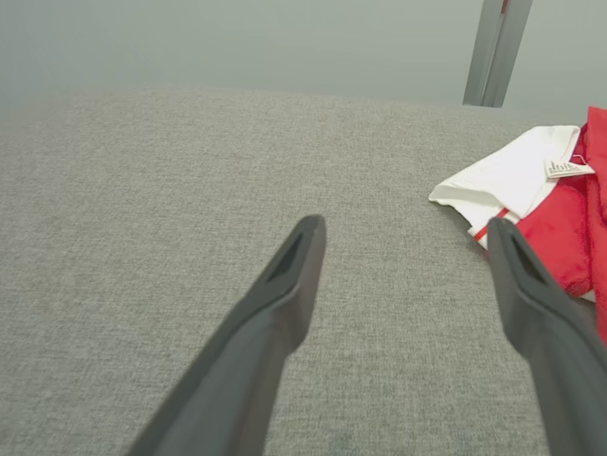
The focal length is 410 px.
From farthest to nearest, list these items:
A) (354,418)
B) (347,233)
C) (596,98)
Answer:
(596,98) → (347,233) → (354,418)

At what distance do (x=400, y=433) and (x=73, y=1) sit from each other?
0.795 meters

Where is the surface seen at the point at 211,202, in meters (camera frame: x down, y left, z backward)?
(-0.016, 0.056, -0.269)

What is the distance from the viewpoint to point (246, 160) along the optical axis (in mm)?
304

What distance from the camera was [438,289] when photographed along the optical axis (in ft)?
0.673

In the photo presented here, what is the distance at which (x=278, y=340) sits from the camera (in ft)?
0.259

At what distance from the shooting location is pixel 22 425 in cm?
17.9

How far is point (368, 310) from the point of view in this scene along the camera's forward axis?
0.657ft

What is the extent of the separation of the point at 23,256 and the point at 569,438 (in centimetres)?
26.9

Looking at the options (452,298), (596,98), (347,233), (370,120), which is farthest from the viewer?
(596,98)

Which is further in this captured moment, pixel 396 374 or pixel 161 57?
pixel 161 57

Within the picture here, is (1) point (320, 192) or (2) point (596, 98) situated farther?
(2) point (596, 98)

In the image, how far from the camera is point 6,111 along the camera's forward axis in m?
0.419

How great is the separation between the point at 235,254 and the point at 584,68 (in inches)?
27.56

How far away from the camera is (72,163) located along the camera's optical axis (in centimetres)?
31.6

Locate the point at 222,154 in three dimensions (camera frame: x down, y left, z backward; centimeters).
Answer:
(-5.4, 5.8, -31.3)

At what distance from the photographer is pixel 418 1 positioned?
1.948 ft

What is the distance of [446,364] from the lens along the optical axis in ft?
0.579

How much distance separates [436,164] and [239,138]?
0.505 feet

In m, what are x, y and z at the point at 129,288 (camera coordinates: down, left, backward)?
(0.029, 0.084, -0.224)

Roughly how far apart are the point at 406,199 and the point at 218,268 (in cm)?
12.2

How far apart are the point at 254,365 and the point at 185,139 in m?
0.289

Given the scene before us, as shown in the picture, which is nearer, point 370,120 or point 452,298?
point 452,298
